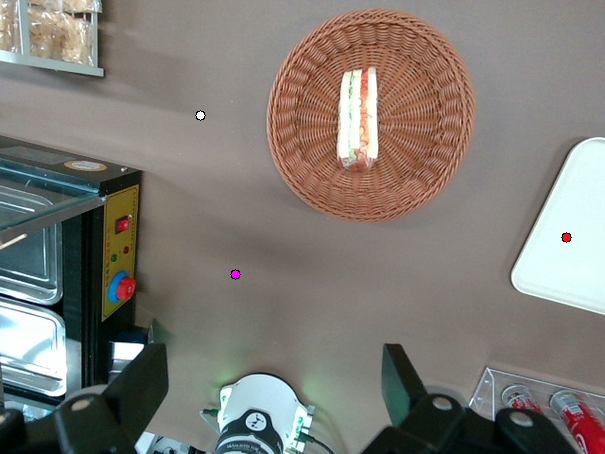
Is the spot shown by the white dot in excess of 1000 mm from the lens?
nope

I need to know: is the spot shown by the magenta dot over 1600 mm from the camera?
nope

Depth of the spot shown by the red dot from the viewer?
The distance between the lens and the spot shown by the red dot is 587 mm.

